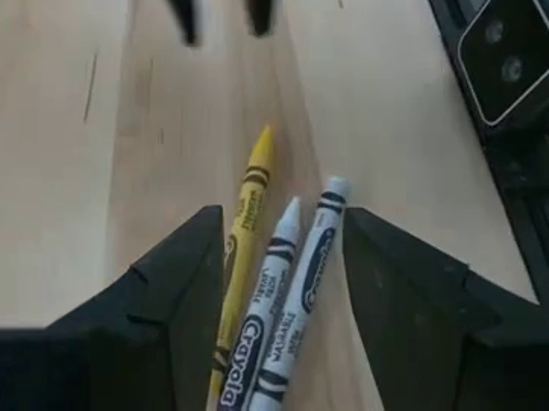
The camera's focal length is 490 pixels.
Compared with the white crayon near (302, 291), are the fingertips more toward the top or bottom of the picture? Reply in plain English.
The fingertips are nearer the top of the picture than the white crayon near (302, 291).
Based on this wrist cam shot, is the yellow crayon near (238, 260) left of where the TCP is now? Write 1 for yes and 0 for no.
1
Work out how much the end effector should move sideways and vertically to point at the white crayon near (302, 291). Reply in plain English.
Move 0.8 centimeters right and 3.8 centimeters down.
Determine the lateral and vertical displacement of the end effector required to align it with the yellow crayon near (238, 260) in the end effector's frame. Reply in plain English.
It's 1.1 centimeters left and 3.2 centimeters down.
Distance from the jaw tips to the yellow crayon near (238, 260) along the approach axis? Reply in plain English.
3.6 centimeters.
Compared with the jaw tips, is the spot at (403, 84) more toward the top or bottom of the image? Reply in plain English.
The spot at (403, 84) is closer to the top edge than the jaw tips.
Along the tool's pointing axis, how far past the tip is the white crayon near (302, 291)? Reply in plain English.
It's 2.7 centimeters.
